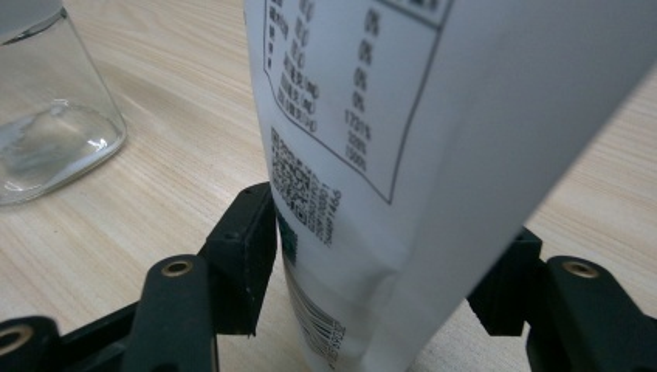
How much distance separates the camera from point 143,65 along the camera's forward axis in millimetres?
237

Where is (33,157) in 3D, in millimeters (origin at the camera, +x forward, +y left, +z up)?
(167, 147, 14)

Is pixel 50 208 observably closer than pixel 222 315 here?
No

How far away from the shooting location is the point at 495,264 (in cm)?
7.3

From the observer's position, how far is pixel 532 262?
7.0 cm

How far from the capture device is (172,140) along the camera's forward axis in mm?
185

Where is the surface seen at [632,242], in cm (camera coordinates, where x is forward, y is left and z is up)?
(15.0, -13.6, -2.5)

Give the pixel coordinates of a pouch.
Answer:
(403,155)

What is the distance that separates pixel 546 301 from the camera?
0.064 m

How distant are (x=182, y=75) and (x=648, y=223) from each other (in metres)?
0.277

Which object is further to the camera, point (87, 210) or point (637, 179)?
point (637, 179)

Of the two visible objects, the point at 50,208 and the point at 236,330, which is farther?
the point at 50,208

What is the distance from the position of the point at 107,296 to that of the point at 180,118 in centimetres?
10.9

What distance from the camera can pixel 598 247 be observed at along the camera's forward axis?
0.147 metres

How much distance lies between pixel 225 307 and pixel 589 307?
67mm

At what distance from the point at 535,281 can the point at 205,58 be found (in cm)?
24.8

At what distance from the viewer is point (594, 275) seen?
2.48 inches

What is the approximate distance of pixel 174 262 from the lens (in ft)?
0.218
